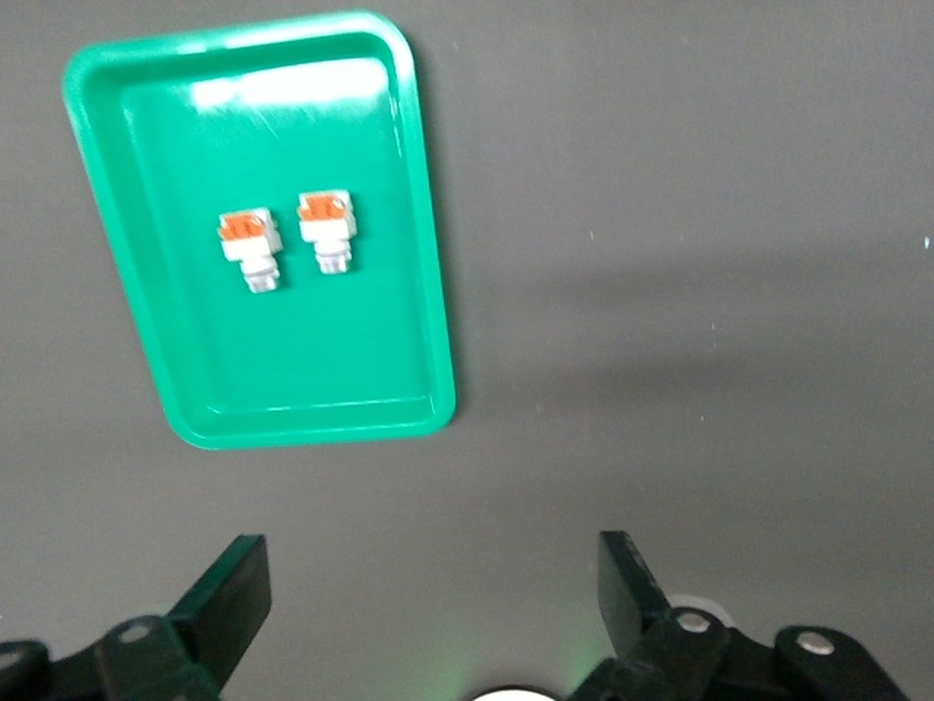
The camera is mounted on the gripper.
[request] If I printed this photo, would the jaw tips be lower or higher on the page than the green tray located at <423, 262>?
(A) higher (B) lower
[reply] B
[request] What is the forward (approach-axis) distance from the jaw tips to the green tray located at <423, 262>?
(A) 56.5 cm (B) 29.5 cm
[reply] B
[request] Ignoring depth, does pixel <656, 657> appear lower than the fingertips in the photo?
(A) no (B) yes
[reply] B
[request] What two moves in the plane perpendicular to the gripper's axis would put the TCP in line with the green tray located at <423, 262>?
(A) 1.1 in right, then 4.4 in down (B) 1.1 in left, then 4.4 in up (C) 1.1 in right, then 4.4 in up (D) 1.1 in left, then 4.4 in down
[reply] B
